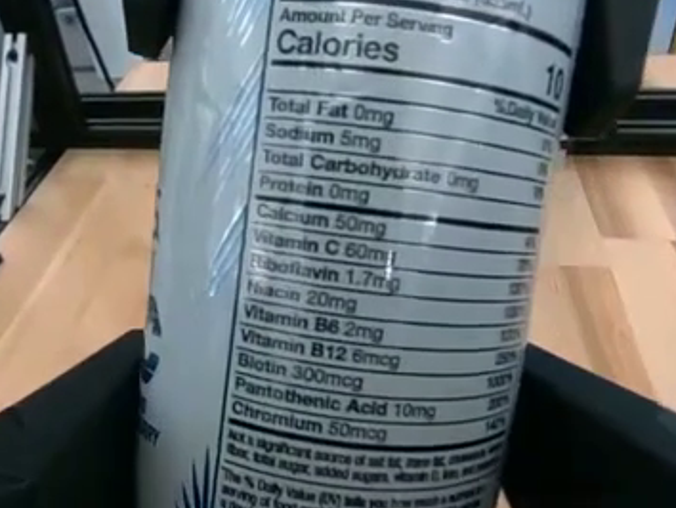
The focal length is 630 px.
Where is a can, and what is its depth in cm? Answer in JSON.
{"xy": [377, 33], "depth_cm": 6.7}
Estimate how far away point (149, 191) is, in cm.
49.8
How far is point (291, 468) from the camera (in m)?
0.072
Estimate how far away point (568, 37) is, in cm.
7.5
